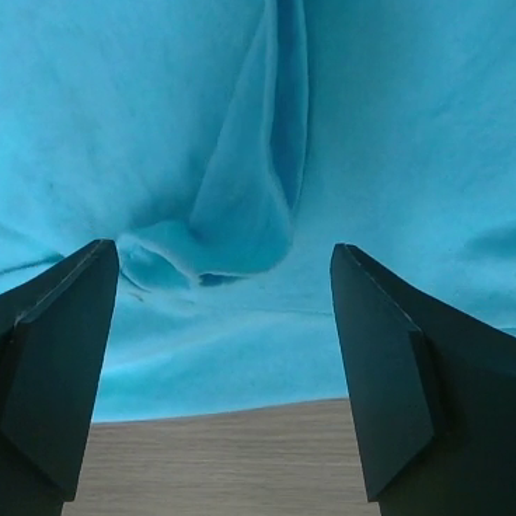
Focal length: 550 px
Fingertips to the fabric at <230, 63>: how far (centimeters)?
The fingertips are 6.9 cm from the fabric at <230, 63>.

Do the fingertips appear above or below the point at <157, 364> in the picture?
In the picture, the fingertips are above the point at <157, 364>.

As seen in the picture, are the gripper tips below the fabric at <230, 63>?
Yes.

